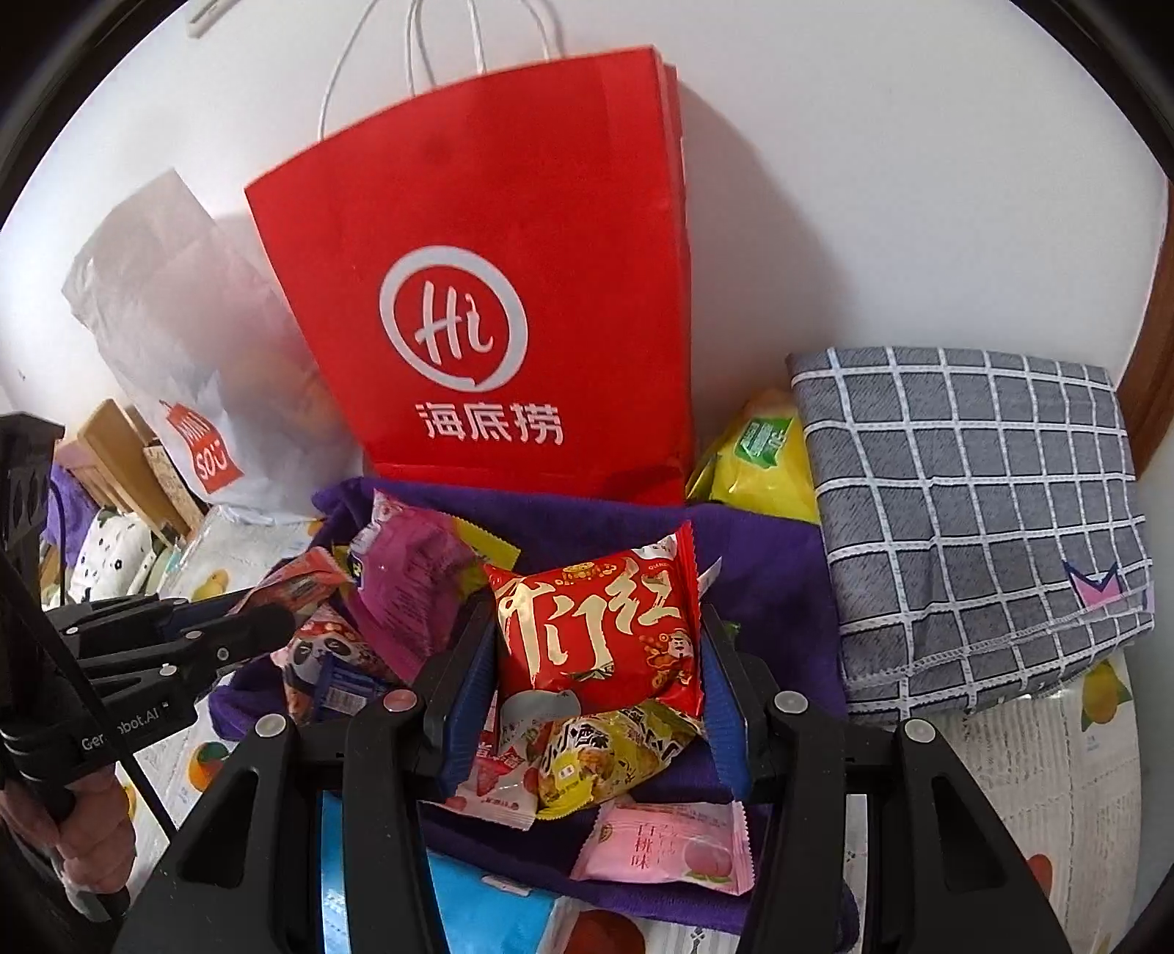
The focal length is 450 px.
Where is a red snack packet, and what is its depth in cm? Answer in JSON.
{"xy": [601, 634], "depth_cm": 10.2}
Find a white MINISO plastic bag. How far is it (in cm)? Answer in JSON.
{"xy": [258, 398], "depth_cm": 25.0}
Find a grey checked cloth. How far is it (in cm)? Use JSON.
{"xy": [976, 485], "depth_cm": 21.4}
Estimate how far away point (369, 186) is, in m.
0.15
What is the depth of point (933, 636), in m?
0.17
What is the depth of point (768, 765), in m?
0.06
